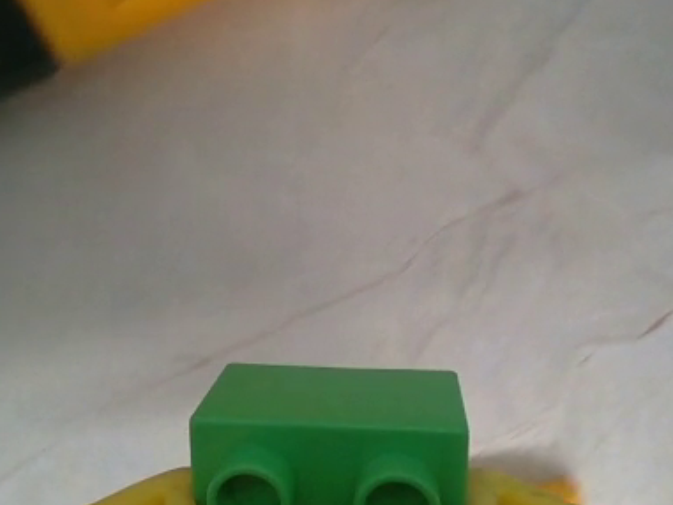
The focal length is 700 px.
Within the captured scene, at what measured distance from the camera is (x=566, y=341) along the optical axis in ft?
0.632

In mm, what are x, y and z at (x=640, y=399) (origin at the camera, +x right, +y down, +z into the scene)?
(85, 41, 194)

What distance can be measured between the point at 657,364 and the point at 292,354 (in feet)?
0.336

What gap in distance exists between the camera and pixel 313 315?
0.610 feet

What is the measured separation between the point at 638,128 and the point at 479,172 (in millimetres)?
49

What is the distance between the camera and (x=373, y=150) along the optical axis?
7.46 inches

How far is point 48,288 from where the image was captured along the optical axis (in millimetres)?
179

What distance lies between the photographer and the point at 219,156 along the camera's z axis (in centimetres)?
18.5

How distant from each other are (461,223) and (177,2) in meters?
0.092

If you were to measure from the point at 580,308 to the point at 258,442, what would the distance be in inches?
5.60

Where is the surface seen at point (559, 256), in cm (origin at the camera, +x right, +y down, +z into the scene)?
(6.2, 0.1, 19.3)

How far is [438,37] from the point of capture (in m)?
0.193

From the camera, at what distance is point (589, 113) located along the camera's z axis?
196mm

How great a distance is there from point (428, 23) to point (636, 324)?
102 millimetres

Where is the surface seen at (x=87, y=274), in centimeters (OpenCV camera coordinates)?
(-6.5, 0.6, 18.0)

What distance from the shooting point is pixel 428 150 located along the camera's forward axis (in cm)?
19.1

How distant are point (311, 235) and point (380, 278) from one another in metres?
0.022

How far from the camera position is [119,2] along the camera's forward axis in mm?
148
